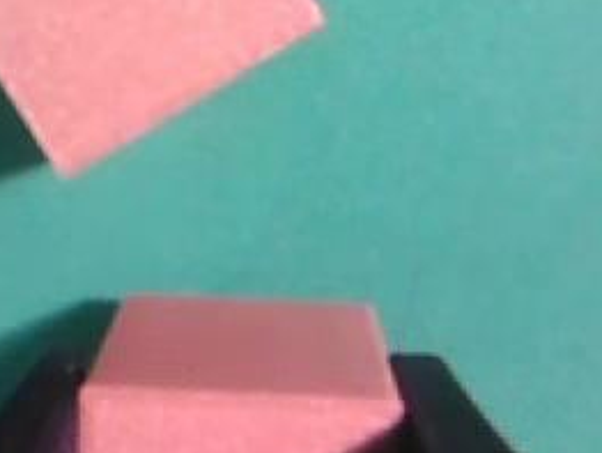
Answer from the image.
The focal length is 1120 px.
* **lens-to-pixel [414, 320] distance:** 143mm
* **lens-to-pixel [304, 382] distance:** 107mm
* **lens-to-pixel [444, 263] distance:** 142mm
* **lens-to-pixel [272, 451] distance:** 104mm
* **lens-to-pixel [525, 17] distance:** 136mm
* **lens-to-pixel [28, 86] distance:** 105mm
